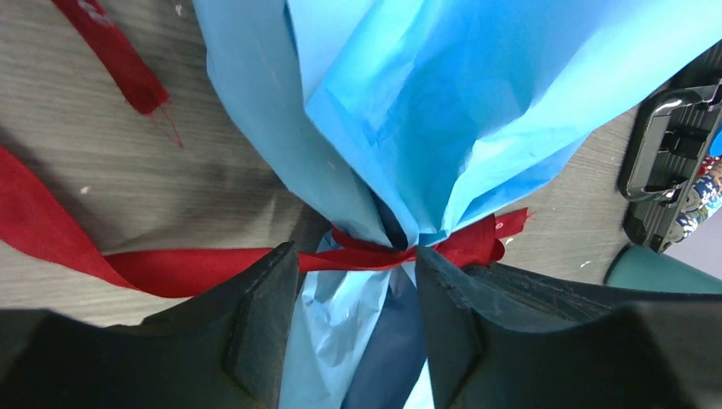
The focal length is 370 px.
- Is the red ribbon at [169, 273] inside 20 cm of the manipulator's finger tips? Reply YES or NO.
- YES
